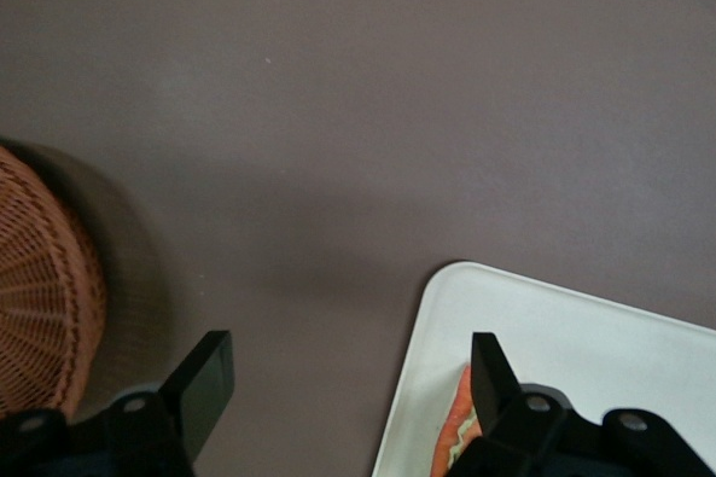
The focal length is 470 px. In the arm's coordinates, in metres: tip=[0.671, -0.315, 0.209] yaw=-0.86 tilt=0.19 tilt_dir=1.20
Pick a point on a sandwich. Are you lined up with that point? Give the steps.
Sandwich: pixel (457, 436)
Spot straight below the gripper: (396, 259)
Error right in the image ≈ 0.043 m
Error up in the image ≈ -0.110 m
Image right, in the arm's axes = (cos(yaw), sin(yaw)) = (cos(-0.86), sin(-0.86)) = (0.652, -0.758)
Image up, in the arm's axes = (-sin(yaw), cos(yaw)) = (0.758, 0.652)
Move = error right * image right + error up * image up = 0.043 * (0.652, -0.758) + (-0.110) * (0.758, 0.652) = (-0.055, -0.104) m
Goal = tip + move = (0.671, -0.315) + (-0.055, -0.104) = (0.616, -0.419) m
Length of the move = sqrt((-0.055)^2 + (-0.104)^2) = 0.118 m
Lined up (within 0.02 m)? 0.118 >= 0.02, so no
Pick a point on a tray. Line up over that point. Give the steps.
Tray: pixel (604, 358)
Spot straight below the gripper: (396, 259)
Error right in the image ≈ 0.158 m
Error up in the image ≈ -0.075 m
Image right, in the arm's axes = (cos(yaw), sin(yaw)) = (cos(-0.86), sin(-0.86)) = (0.652, -0.758)
Image up, in the arm's axes = (-sin(yaw), cos(yaw)) = (0.758, 0.652)
Move = error right * image right + error up * image up = 0.158 * (0.652, -0.758) + (-0.075) * (0.758, 0.652) = (0.046, -0.169) m
Goal = tip + move = (0.671, -0.315) + (0.046, -0.169) = (0.717, -0.484) m
Length of the move = sqrt(0.046^2 + (-0.169)^2) = 0.175 m
Already lined up (within 0.02 m)? 0.175 >= 0.02, so no
